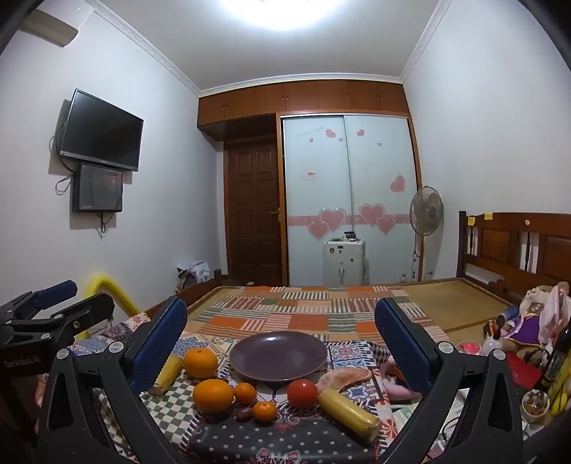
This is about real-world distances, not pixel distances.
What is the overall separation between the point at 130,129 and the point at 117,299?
1.244 metres

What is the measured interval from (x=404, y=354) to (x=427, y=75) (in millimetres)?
2447

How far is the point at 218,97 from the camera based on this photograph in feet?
7.759

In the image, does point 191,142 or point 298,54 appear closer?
point 298,54

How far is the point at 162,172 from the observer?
182.1 cm

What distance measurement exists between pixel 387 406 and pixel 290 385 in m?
0.158

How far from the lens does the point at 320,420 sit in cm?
23.2

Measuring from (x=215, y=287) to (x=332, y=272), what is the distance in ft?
3.360

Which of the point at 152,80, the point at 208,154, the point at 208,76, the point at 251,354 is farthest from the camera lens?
the point at 208,154

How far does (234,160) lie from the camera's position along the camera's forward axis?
3.053 m

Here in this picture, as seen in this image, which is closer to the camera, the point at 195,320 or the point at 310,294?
the point at 195,320

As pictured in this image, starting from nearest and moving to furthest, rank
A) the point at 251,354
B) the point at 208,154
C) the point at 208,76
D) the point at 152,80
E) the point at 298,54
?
the point at 251,354
the point at 152,80
the point at 298,54
the point at 208,76
the point at 208,154

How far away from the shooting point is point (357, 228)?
7.384 ft

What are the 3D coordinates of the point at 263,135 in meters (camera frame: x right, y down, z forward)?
(-0.296, -1.355, 2.933)

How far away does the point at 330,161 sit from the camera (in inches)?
89.44

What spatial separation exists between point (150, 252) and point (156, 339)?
1.909m

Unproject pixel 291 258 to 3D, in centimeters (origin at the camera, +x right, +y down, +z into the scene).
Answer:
(6.4, 28.8, 238.6)

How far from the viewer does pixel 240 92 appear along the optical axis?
7.627 feet

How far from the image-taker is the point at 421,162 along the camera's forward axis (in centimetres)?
204.5

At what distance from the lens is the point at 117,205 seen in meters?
1.194

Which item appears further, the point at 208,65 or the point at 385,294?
the point at 208,65

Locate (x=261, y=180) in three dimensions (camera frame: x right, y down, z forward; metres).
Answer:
(-0.332, -0.706, 2.998)

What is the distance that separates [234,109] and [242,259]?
199.2cm
